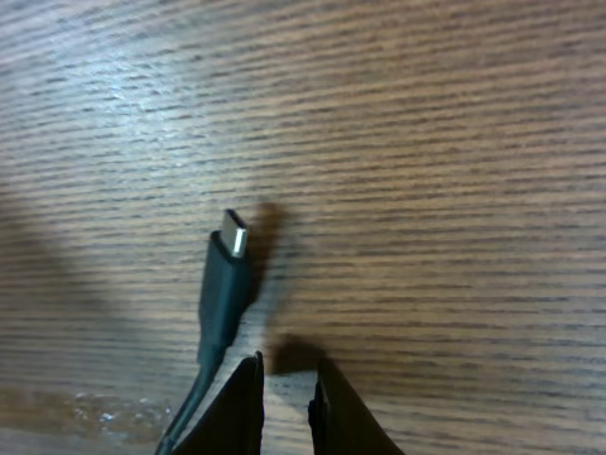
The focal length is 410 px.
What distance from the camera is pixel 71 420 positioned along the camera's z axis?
0.124 metres

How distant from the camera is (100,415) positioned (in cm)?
12.1

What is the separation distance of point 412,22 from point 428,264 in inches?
1.84

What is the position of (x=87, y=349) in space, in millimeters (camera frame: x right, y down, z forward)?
(-61, 35, 114)

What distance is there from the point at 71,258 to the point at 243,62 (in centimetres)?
6.9

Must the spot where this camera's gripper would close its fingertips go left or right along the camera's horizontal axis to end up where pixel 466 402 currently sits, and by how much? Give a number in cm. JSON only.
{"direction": "right", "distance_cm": 4.0}

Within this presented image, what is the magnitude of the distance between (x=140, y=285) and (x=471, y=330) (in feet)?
0.260

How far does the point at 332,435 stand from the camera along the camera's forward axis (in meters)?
0.066

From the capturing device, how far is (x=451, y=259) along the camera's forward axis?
8.5 cm

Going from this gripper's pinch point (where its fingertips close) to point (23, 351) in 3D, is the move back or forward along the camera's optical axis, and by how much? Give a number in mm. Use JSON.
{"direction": "forward", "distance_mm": 26}

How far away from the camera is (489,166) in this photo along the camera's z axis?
0.256 ft

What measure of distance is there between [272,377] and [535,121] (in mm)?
80

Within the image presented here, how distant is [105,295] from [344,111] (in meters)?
0.078

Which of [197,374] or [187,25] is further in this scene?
[197,374]

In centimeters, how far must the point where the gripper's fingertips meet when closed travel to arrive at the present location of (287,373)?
0.7

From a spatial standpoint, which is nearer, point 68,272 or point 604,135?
point 604,135

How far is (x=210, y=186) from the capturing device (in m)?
0.092

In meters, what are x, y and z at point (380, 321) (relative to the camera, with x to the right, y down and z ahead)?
(0.017, 0.021, 0.092)

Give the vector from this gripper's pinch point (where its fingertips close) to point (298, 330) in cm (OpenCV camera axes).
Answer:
(0.2, -1.0, 0.2)

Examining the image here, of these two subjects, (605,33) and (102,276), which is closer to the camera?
(605,33)

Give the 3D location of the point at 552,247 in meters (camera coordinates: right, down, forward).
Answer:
(0.048, 0.004, 0.080)

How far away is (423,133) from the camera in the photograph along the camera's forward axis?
0.079 m

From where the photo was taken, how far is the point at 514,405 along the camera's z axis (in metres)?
0.090

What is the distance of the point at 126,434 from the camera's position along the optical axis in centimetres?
12.0

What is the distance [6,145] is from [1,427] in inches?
3.84
